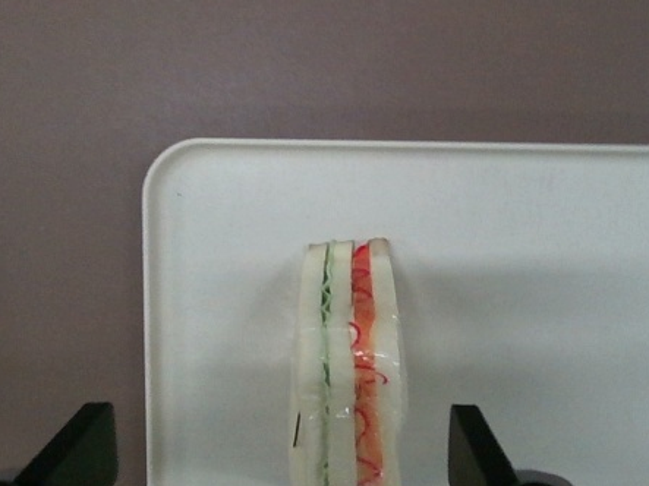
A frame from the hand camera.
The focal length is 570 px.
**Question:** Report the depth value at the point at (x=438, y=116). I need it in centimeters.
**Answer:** 32.3 cm

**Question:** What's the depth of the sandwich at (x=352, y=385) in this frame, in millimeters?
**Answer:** 269 mm

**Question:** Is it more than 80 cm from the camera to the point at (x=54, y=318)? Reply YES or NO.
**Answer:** NO

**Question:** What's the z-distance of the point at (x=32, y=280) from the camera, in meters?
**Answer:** 0.337 m

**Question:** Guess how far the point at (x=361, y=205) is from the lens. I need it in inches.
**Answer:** 12.9 in

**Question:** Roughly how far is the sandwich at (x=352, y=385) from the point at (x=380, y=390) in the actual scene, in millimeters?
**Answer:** 13 mm

